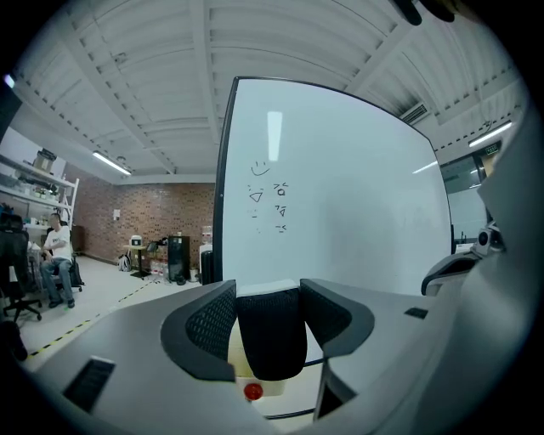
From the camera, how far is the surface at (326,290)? 0.069 meters
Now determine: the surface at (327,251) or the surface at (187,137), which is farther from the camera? the surface at (187,137)
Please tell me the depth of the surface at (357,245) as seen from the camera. 0.268 meters
